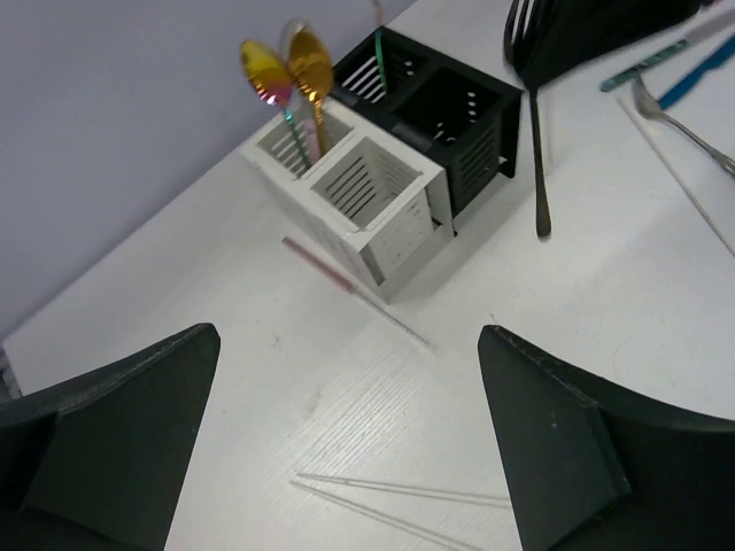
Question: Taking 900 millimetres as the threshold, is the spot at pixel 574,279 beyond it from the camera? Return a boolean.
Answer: False

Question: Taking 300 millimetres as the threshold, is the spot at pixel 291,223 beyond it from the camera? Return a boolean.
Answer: True

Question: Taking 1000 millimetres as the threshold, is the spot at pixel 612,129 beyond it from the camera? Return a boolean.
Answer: False

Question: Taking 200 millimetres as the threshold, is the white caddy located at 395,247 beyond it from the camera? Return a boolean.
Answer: True

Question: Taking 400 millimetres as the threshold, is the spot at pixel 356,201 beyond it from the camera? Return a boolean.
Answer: True

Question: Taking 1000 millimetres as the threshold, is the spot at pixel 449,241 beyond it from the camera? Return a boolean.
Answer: False

